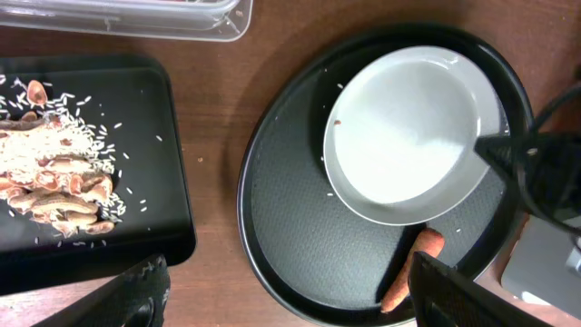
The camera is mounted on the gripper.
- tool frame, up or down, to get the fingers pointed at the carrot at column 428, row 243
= down
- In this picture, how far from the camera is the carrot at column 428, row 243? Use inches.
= 13.8
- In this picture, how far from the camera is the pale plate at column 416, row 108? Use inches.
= 12.7
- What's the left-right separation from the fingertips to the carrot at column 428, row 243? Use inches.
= right 6.4
